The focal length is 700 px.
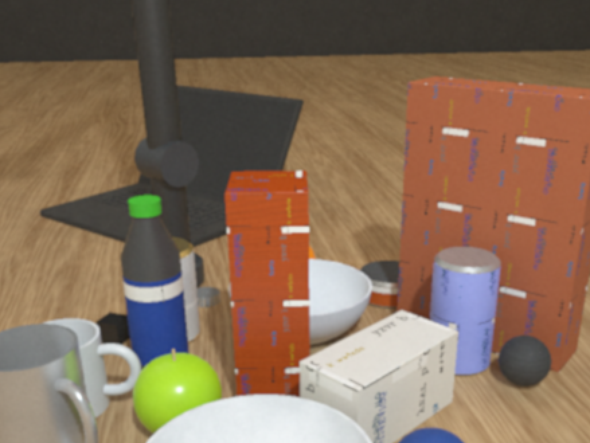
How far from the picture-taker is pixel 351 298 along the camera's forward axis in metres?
0.834

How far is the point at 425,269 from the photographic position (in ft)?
2.564

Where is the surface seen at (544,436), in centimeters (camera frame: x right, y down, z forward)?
(22.5, 19.3, 60.7)

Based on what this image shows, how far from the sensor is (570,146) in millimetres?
650

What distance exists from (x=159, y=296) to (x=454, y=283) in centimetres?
29.0

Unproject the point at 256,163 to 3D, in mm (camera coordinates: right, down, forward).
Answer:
(-68, -101, 1248)

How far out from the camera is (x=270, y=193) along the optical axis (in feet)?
1.945

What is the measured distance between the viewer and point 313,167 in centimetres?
155.9

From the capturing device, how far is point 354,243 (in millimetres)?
1093

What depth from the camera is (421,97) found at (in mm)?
733

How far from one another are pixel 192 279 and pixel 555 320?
388 mm

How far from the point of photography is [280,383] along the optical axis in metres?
0.651
